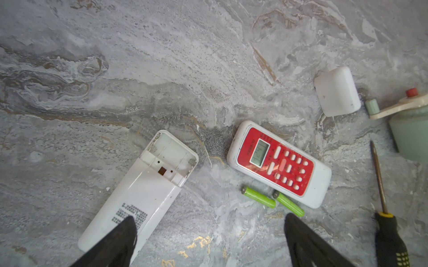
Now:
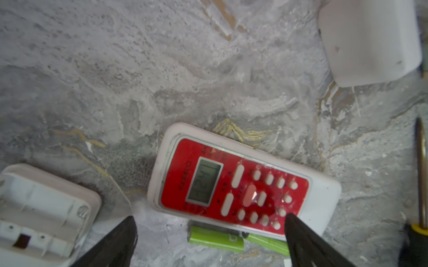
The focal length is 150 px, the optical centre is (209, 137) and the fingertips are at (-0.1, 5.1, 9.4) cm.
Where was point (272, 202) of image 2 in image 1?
[294, 171]
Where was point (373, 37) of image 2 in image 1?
[339, 93]
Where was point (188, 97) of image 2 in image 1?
[250, 109]
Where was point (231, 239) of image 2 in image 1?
[268, 197]
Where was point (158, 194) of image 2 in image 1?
[236, 155]
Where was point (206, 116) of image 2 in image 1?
[258, 121]
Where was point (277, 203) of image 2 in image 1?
[297, 173]
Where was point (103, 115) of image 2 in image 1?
[208, 112]
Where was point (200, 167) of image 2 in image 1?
[258, 144]
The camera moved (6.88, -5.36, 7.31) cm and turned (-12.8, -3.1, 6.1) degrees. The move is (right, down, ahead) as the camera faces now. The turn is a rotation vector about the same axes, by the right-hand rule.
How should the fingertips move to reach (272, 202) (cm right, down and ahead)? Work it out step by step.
Same point in image 1: (294, 171)
Lens distortion: small
Without the rotation = (294, 171) rotated by (12.8, 3.1, -6.1) degrees = (305, 128)
Shift in y = 128 - 202 = -74 px
Pixels from centre = 128 - 137 = -9 px
Depth = (focal length * move down - pixels from centre * move ahead) / shift = (150 * (-5.36) - (-9) * 7.31) / (-74) = (-804 - (-65.79)) / (-74) = -738.21 / (-74) = 10.0 cm
Right of the camera: about 4.2 cm
Down from the camera: about 4.0 cm
Offset = (right, down, depth) - fingertips = (4.2, 4.0, 10.0) - (-0.1, 5.1, 9.4) = (4.3, -1.1, 0.6) cm
Would the fingertips close on that exact spot? maybe
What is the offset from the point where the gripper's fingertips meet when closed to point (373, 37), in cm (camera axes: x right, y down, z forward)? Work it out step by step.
Same point in image 1: (339, 93)
Lens distortion: small
Without the rotation = (339, 93) rotated by (12.8, 3.1, -6.1) degrees = (362, 32)
Shift in x = 362 - 373 = -11 px
Pixels from centre = 362 - 209 = 153 px
Depth = (focal length * move right - pixels from centre * move ahead) / shift = (150 * 6.88 - 153 * 7.31) / (-11) = (1032 - 1118.43) / (-11) = -86.43 / (-11) = 7.9 cm
Right of the camera: about 8.7 cm
Down from the camera: about -4.9 cm
Offset = (right, down, depth) - fingertips = (8.7, -4.9, 7.9) - (-0.1, 5.1, 9.4) = (8.8, -10.0, -1.5) cm
Would the fingertips close on that exact spot? no
